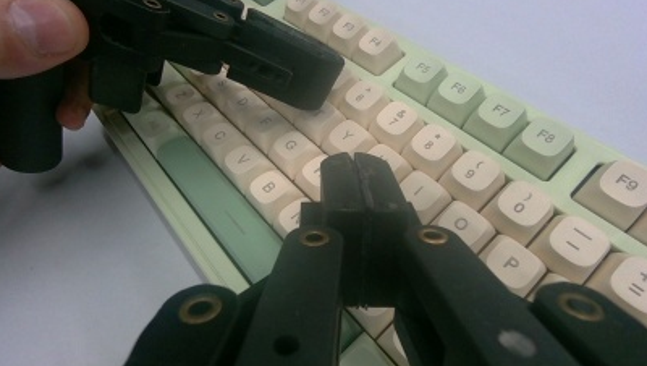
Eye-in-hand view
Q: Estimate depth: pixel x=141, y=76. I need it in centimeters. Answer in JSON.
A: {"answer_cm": 12.9}
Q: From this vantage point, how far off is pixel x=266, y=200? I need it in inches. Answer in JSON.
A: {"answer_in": 5.3}
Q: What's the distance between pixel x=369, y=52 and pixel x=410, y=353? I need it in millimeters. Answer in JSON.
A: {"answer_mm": 135}
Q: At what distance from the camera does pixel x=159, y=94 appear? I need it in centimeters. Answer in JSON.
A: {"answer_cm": 18.0}
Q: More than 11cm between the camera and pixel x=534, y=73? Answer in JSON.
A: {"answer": true}
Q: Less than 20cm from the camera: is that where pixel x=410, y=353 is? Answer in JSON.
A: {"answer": true}
